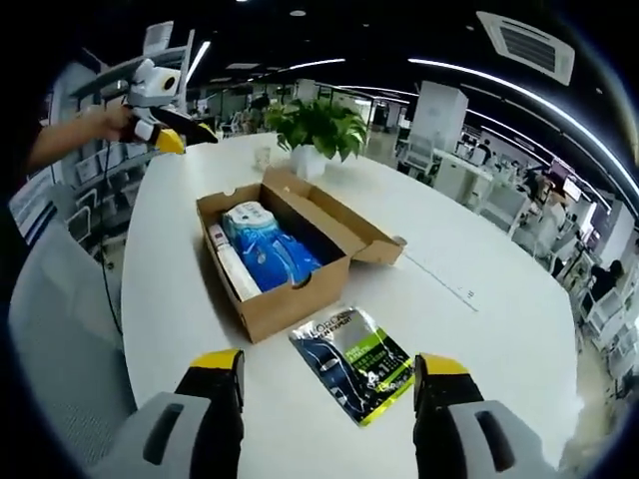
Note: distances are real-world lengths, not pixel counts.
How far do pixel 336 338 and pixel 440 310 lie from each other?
0.665ft

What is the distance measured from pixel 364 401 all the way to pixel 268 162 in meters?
0.841

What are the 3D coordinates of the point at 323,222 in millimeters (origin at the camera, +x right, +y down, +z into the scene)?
(-10, -69, 421)

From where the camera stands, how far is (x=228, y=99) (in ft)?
14.228

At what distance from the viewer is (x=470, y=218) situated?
72.4cm

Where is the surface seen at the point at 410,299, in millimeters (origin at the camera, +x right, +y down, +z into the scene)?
(145, 77, 350)

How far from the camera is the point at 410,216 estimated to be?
2.005 feet

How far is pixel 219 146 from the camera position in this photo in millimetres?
1123

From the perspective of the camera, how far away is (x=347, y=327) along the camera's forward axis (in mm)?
289

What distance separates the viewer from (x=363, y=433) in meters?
0.178

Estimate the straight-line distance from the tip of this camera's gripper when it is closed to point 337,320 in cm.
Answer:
17.5

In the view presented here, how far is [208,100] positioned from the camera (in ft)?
13.290

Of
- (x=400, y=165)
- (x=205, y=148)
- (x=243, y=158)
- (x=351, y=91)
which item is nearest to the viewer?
(x=243, y=158)

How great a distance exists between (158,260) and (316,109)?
24.60 inches

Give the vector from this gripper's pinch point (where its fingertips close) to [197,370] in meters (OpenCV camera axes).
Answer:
(-0.070, -0.004, -0.057)

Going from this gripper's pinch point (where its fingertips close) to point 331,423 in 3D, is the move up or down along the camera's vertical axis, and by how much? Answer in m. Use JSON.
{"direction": "down", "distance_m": 0.136}

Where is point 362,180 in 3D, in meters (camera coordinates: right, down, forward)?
(0.136, -0.306, 0.801)

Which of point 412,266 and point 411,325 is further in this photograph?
point 412,266

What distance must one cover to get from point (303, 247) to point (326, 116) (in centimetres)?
50.3

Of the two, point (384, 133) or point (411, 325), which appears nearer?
point (411, 325)

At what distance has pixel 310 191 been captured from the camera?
0.539 metres

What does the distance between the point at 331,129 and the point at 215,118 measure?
2583mm

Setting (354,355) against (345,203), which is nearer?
(354,355)

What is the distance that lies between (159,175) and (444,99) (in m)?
5.548

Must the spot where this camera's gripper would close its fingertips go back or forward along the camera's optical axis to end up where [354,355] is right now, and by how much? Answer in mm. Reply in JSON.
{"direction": "forward", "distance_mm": 130}

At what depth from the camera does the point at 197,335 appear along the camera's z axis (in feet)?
0.789

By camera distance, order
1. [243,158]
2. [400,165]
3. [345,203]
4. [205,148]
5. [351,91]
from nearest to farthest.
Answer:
[345,203], [243,158], [205,148], [400,165], [351,91]
